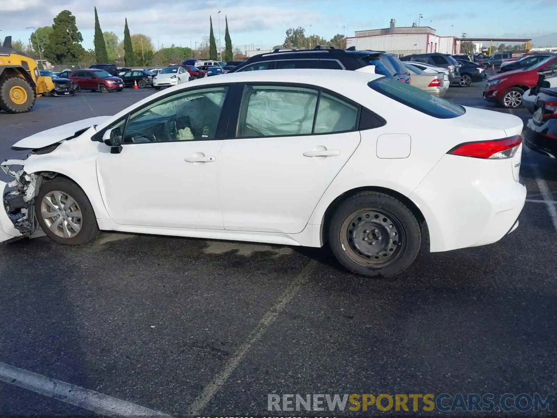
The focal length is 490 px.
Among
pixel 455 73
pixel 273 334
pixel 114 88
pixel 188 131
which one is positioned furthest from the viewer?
pixel 114 88

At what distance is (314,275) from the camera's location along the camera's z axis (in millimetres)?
4277

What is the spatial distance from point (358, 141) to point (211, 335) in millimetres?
1870

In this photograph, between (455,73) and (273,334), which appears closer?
(273,334)

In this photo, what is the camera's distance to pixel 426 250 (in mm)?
4662

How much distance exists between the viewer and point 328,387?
2.85m

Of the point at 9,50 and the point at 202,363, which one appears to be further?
the point at 9,50

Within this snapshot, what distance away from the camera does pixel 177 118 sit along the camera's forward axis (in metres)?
4.61

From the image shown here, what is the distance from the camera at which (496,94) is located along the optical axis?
51.1ft

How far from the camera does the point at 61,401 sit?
9.17 ft

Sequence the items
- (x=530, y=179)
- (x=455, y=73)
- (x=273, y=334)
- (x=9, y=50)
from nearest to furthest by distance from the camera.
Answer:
(x=273, y=334) → (x=530, y=179) → (x=9, y=50) → (x=455, y=73)

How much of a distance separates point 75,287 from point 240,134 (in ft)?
6.35

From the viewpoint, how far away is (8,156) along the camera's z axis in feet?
32.8

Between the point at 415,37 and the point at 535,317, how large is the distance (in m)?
62.7

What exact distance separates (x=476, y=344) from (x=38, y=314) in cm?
318

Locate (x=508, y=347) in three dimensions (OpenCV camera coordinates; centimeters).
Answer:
(148, 89, 316)

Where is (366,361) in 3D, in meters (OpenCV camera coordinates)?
(0.55, 0.95, 3.08)

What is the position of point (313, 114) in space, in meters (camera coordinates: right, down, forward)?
(0.29, -0.80, 4.13)

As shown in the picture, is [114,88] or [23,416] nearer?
[23,416]

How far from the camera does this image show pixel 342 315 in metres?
3.62

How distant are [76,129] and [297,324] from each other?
352 centimetres

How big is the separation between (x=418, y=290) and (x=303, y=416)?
1.67m

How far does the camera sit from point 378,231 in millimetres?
4037
